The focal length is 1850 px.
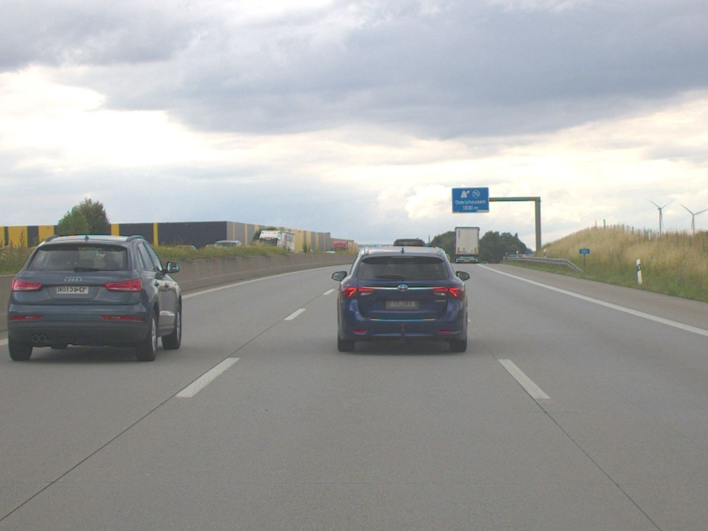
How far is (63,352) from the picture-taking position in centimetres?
2091

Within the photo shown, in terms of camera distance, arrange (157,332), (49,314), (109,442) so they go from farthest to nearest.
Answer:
(157,332), (49,314), (109,442)

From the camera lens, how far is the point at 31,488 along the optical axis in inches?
446

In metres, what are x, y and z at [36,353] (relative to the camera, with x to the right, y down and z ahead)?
(-3.59, 0.99, 21.03)

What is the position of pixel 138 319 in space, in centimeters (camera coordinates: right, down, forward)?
(-239, 60, 2064)

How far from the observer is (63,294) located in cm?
2049

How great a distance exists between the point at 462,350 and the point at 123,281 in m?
6.37

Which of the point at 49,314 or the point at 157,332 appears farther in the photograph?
the point at 157,332

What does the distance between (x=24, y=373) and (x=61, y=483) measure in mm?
9341

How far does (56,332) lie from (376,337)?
4.30 m

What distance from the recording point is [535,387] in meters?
19.2

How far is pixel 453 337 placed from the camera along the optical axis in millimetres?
22760

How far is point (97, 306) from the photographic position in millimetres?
20559

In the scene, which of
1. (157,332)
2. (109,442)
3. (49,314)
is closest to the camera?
(109,442)

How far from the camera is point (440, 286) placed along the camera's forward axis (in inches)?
900

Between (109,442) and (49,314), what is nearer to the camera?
(109,442)

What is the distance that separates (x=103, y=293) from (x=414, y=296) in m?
4.21

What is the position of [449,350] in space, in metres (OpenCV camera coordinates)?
(1.32, 1.16, 25.35)

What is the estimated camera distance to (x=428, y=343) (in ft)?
74.9

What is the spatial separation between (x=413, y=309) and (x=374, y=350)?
251 cm

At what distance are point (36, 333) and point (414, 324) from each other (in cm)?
484

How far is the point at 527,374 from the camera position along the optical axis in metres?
21.0
